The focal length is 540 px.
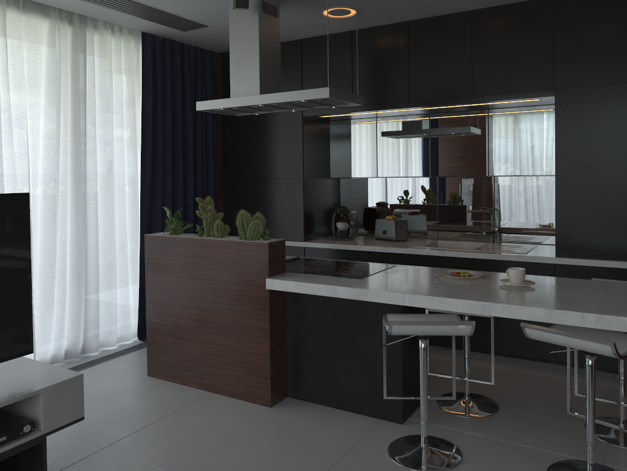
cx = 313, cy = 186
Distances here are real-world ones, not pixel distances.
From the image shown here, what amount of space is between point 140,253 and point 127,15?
74.2 inches

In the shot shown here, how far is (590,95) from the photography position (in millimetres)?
3603

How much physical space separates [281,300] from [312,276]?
27 cm

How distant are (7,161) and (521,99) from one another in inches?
140

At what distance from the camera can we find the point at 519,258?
3.83 meters

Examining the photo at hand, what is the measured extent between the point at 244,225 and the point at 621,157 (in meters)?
2.47

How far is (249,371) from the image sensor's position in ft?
10.6

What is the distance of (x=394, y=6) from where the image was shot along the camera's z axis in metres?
3.89

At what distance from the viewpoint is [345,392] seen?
3091mm

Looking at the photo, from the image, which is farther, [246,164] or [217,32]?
[246,164]

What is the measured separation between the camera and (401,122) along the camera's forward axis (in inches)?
189

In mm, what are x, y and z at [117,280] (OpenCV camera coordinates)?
(-1588, 757, 4391)

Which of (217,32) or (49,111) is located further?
(217,32)

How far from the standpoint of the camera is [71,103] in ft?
13.3

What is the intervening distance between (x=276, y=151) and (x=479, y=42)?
198 centimetres

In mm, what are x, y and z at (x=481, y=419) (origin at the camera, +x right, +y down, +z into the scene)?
(922, 1271, 2967)

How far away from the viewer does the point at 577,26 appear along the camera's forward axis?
11.9ft

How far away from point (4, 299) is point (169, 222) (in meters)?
1.44

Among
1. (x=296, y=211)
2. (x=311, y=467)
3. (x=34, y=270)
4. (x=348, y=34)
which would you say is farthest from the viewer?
(x=296, y=211)

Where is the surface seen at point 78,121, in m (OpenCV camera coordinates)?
(-1.76, -0.49, 4.04)

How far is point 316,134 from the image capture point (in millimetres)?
4988

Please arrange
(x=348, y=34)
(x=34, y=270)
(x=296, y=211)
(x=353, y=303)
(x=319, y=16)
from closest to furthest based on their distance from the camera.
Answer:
(x=353, y=303) < (x=34, y=270) < (x=319, y=16) < (x=348, y=34) < (x=296, y=211)

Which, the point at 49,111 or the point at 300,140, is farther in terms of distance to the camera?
the point at 300,140
